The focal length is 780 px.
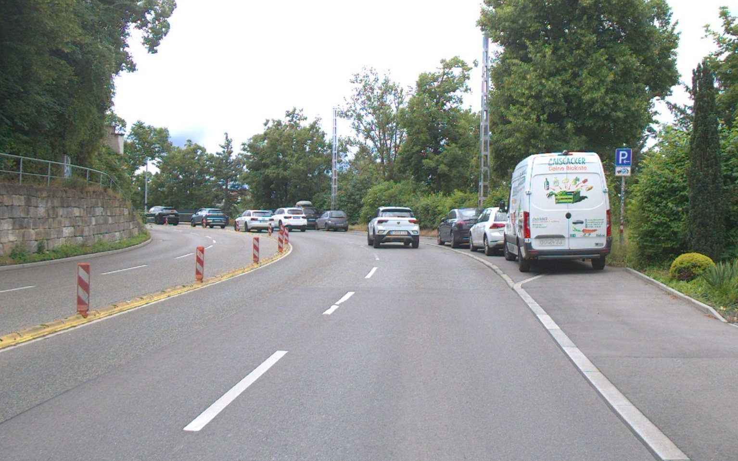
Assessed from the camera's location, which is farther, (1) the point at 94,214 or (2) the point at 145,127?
(2) the point at 145,127

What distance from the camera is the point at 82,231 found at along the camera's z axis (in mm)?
26398

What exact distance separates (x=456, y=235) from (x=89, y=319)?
65.6ft

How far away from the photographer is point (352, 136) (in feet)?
235

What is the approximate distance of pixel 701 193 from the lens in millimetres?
14624

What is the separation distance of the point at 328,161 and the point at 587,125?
36.8 m

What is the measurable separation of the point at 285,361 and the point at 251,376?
744 millimetres

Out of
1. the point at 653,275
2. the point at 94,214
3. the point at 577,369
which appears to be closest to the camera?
the point at 577,369

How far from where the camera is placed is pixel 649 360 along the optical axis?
308 inches

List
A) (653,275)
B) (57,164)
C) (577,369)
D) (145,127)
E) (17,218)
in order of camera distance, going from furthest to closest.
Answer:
(145,127)
(57,164)
(17,218)
(653,275)
(577,369)

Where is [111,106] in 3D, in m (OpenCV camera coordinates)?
(-10.73, -4.93, 32.64)

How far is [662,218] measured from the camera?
15.8m

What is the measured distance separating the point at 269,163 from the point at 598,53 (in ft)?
127

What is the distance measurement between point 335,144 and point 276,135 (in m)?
7.91

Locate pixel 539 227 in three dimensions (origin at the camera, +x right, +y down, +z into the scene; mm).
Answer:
(3772, -67, 17128)

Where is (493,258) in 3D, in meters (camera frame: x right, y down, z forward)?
(3.64, 0.79, 22.65)

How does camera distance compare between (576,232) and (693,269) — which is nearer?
(693,269)

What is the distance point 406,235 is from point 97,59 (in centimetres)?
1281

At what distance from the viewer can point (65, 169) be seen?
101 feet

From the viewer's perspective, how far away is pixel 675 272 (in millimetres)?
13994

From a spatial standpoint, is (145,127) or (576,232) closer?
(576,232)

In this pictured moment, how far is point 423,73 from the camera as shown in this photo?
5246cm

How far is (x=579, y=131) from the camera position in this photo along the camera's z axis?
1427 inches
